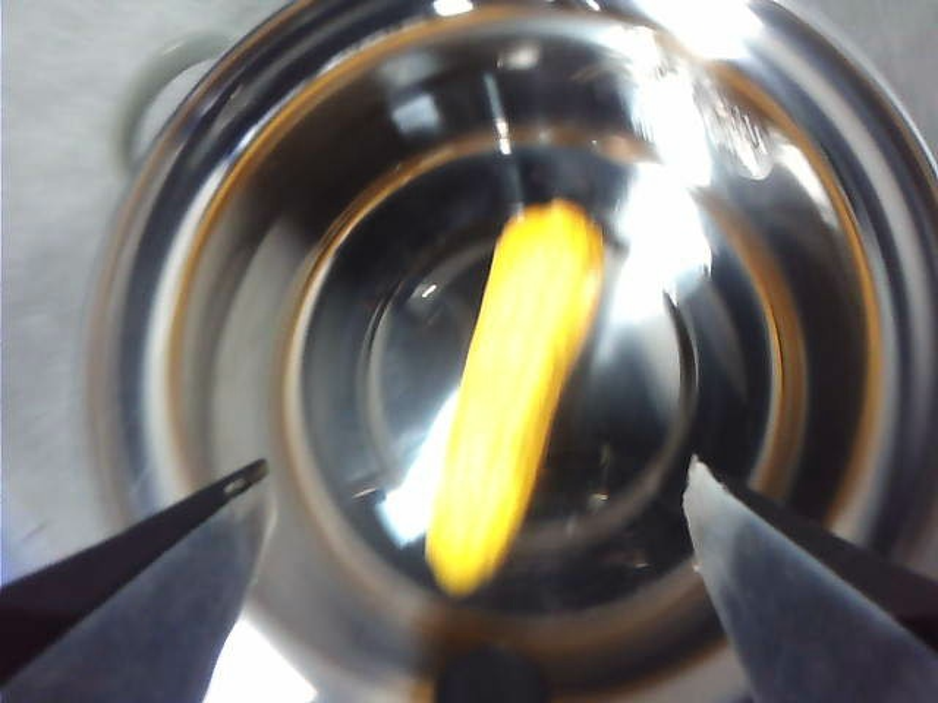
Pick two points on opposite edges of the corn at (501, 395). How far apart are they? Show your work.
Actual size ~ 3.3 cm
Edge pixels: (460, 385), (554, 410)
Size in pixels = sqrt((554 - 460)**2 + (410 - 385)**2) = 97 px
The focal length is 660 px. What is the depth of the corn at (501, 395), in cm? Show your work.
Distance from the camera = focal length * actual size / size in pixels = 660 * 3.3 / 97 = 22.5 cm
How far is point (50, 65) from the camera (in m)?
0.38
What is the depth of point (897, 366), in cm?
19.1
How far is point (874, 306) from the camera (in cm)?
19.7
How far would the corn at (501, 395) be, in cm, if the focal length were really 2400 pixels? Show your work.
Distance from the camera = focal length * actual size / size in pixels = 2400 * 3.3 / 97 = 81.6 cm
